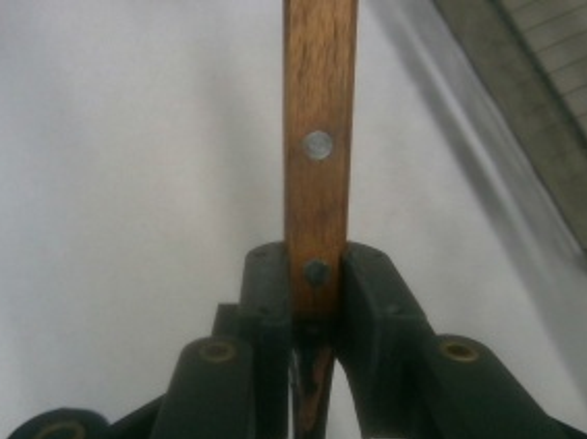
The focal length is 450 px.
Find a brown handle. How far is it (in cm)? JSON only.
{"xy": [324, 170], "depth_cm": 8.1}
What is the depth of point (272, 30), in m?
0.190
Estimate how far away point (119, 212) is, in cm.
17.8
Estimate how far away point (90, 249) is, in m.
0.175
